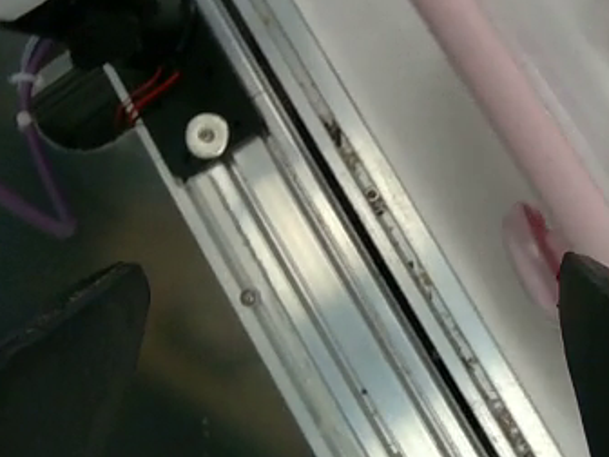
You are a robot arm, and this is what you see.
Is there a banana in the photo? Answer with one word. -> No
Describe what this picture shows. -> A close-up view of silvery grooved metal rails running diagonally, with cables and a black part at the upper left, a pink object on a pale surface at the right, and dark gripper fingers at the edges.
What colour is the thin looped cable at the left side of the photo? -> Purple
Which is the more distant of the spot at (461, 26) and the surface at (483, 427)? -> The surface at (483, 427), by depth.
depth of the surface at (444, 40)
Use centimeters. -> Depth: 20 centimeters.
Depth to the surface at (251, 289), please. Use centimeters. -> Close to 46 centimeters.
